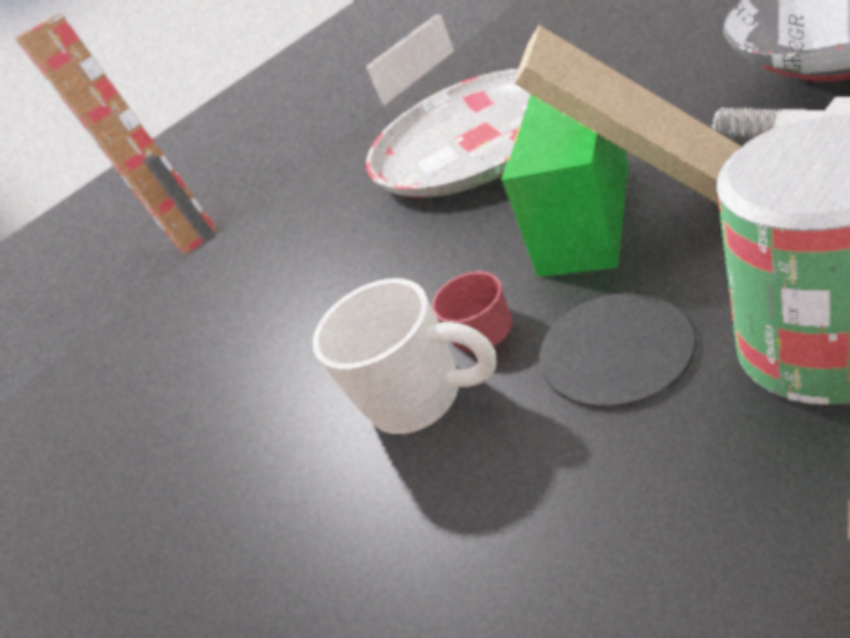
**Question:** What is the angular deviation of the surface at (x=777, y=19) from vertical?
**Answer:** approximately 47 deg

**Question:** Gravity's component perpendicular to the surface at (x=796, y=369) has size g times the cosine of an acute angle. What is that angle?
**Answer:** approximately 90 deg

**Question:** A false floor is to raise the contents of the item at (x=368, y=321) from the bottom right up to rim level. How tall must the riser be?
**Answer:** approximately 2.5 in

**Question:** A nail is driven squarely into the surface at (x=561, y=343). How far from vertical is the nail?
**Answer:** approximately 0 deg

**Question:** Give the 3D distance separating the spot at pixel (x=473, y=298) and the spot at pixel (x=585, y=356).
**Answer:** approximately 3.8 in

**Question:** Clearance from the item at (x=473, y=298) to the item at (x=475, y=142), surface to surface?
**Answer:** approximately 5.1 in

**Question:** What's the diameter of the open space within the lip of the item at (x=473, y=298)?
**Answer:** approximately 1.7 in

